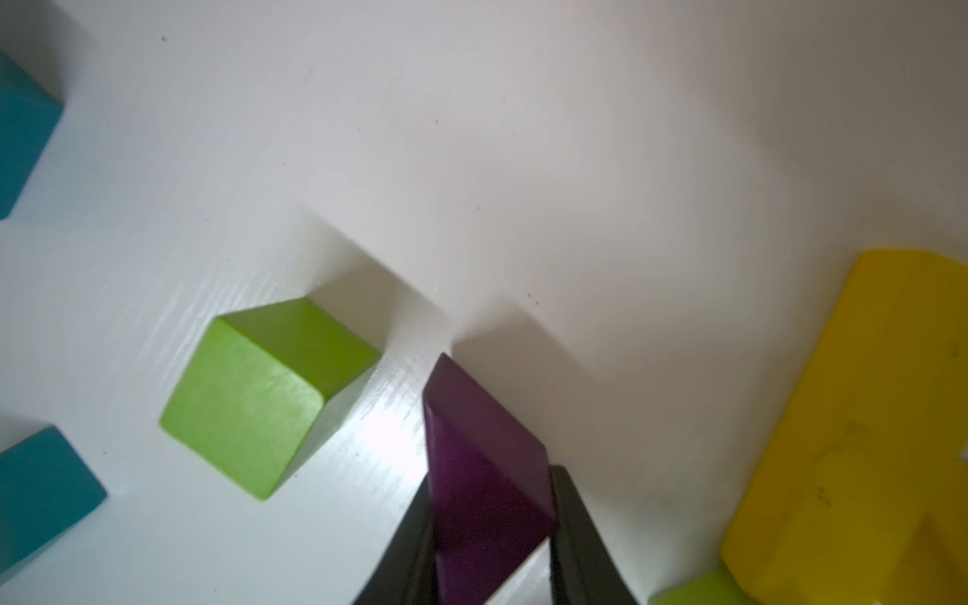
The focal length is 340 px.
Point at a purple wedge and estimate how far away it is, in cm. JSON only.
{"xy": [481, 472], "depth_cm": 7.4}
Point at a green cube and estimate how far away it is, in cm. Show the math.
Position in the image: (261, 398)
Endpoints: (201, 338), (314, 423)
Size in pixels = sqrt((314 - 201)^2 + (423 - 338)^2) = 141 px
Physical size: about 3.0 cm
Depth = focal length * physical size / size in pixels = 340 * 3.0 / 141 = 7.2 cm
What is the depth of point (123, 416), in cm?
10.7
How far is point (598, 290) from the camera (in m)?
0.099
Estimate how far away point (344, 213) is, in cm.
9.7
